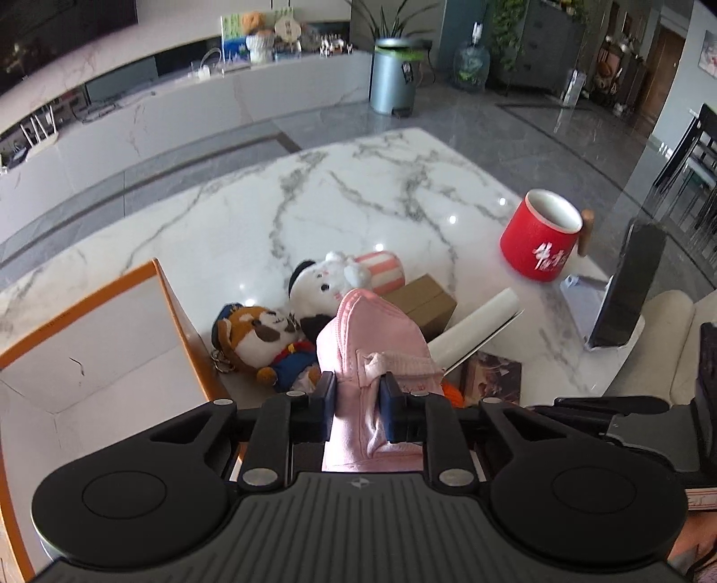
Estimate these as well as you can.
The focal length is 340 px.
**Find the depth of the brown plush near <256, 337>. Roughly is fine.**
26 cm, roughly.

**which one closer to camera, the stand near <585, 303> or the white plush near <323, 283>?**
Closer: the white plush

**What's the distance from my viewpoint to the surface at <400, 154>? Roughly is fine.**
I'd estimate 58 cm.

